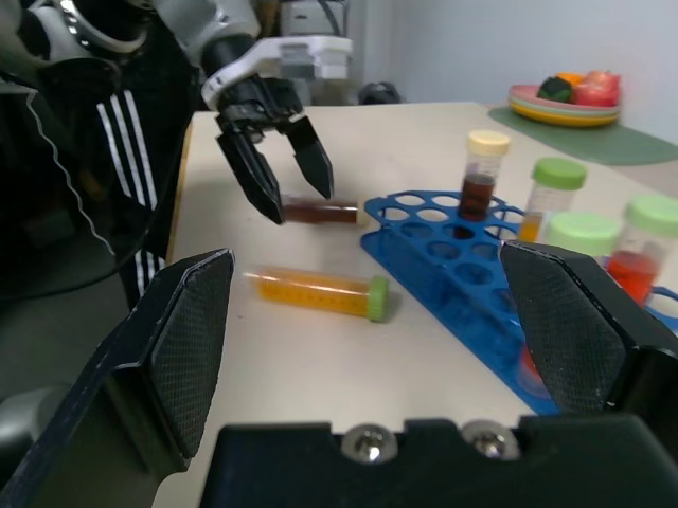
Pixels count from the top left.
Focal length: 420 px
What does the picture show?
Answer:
A wrist camera view of a table with capped tubes of colored liquid, some in a rack and two lying down, with another robot gripper reaching in and a plate of colorful food-like items behind.
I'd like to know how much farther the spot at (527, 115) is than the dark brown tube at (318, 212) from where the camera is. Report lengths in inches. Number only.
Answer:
13.3
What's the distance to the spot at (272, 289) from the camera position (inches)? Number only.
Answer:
13.2
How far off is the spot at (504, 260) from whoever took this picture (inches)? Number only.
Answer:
4.1
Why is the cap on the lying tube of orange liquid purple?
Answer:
The cap on that tube is green, not purple.
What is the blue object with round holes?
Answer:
A test tube rack
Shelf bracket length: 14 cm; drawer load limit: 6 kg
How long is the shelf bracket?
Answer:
14 cm
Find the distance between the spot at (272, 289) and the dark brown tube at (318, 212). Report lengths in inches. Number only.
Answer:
4.9
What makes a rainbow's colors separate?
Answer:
Water droplets bend different wavelengths of sunlight by different amounts.
